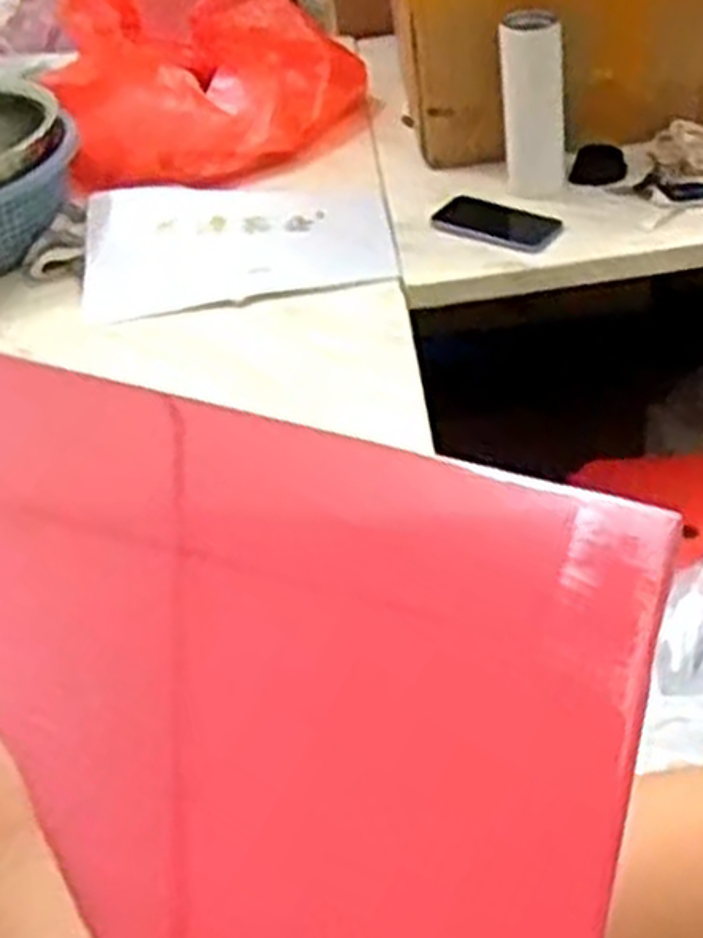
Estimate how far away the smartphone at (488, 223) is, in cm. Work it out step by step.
Edges: (436, 210), (554, 240)
True size across the view: about 13.8 cm
Size in the image = sqrt((554 - 436)^2 + (240 - 210)^2) = 122 px
Focal length: about 1180 px
Depth = focal length * true size / size in the image = 1180 * 13.8 / 122 = 133.5 cm
